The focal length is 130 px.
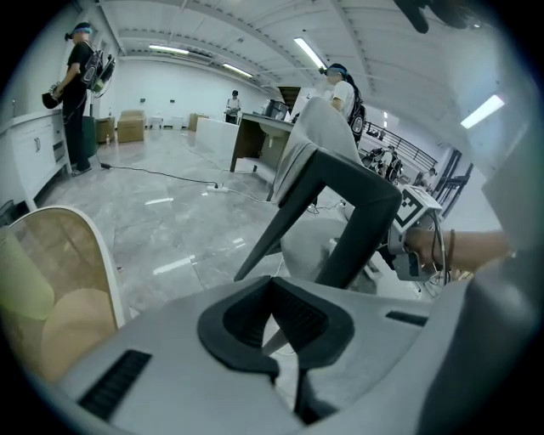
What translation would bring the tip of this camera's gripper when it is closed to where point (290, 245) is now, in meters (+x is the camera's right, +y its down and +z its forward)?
(0.039, 0.017, 0.175)

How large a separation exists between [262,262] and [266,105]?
1385mm

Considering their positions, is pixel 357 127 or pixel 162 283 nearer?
pixel 162 283

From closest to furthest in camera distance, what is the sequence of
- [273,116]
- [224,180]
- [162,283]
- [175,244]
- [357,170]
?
[357,170]
[162,283]
[175,244]
[273,116]
[224,180]

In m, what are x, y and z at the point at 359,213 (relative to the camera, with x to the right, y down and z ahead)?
(0.085, -0.001, 0.107)

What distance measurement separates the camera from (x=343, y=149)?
0.416 m

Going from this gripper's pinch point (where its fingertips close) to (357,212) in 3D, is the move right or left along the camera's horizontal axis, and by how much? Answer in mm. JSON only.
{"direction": "right", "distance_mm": 76}

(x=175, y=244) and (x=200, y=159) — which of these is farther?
(x=200, y=159)

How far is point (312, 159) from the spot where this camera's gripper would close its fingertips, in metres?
0.140

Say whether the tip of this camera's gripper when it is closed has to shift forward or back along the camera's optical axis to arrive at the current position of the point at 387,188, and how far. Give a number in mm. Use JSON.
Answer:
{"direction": "back", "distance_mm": 24}

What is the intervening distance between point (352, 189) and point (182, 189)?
1.290 metres

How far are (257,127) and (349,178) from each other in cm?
173.5

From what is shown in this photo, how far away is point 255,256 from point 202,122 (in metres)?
3.408

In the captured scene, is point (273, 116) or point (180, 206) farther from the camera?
point (273, 116)

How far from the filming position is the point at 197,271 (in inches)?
22.06

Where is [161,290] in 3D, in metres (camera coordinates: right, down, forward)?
(-0.475, 0.335, 0.417)

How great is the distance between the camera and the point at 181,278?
19.76 inches

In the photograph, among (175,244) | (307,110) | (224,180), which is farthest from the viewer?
(224,180)

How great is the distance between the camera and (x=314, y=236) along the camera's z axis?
33.2 cm

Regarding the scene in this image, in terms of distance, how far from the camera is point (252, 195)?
133.6cm

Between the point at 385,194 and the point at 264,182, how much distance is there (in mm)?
1715

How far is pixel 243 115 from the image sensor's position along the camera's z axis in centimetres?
123.9

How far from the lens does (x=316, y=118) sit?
0.294 m

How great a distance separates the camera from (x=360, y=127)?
94.8 centimetres

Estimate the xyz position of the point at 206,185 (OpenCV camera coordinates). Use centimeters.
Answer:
(-63.0, -29.4, 121.2)

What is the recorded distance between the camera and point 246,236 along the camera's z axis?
2.811ft

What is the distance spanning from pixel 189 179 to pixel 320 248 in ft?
4.554
